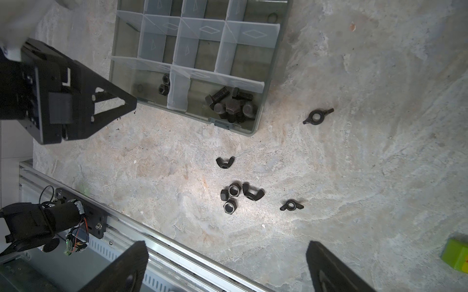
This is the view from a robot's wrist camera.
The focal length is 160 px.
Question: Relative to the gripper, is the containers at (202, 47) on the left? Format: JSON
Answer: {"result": true}

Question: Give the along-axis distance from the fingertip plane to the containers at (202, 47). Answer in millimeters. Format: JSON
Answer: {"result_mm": 295}

